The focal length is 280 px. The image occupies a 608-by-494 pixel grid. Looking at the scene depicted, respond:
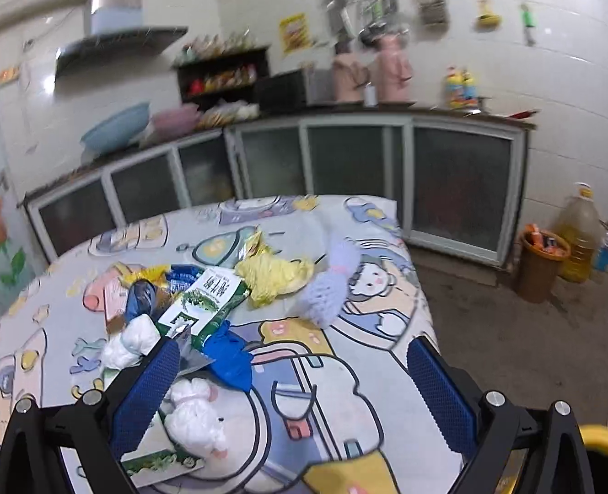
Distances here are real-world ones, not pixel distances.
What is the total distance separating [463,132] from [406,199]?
0.42 meters

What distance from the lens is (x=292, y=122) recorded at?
142.4 cm

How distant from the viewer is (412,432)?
7.43 inches

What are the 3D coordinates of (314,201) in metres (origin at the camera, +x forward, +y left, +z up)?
(0.661, -0.026, 0.108)

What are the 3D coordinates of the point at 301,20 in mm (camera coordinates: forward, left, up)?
(1588, 3, 1689)

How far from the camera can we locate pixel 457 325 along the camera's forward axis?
3.092 feet

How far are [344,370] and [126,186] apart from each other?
1.65m

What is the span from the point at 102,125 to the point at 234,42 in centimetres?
139.2

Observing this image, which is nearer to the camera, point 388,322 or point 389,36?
point 388,322

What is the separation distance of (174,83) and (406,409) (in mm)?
2604

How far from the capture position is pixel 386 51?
1233 mm

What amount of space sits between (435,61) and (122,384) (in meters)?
1.82

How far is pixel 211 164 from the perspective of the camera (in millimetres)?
1853

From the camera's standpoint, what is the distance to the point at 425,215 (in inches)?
47.55

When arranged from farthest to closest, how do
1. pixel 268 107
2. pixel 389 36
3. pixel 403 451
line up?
pixel 268 107 > pixel 389 36 > pixel 403 451

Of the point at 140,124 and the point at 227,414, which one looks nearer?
the point at 227,414

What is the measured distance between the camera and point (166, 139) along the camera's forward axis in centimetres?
155.1

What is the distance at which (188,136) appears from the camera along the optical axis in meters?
1.64

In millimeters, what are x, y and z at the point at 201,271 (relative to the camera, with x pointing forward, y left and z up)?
(419, 159, -38)

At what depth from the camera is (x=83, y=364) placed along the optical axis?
0.27 meters

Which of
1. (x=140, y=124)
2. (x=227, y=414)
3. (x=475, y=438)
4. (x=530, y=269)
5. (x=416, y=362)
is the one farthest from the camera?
(x=140, y=124)

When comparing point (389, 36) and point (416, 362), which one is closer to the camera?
point (416, 362)

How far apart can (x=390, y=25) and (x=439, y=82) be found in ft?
1.53
